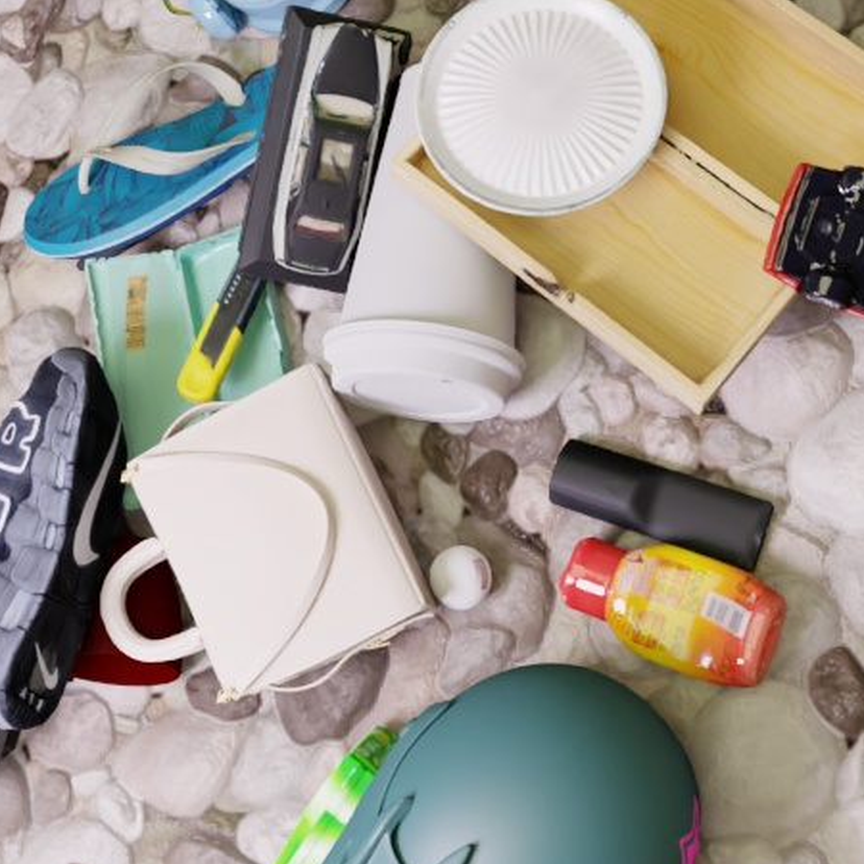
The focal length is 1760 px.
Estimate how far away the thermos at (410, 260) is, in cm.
116.5
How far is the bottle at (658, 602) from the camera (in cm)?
108.2
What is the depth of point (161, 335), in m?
1.216
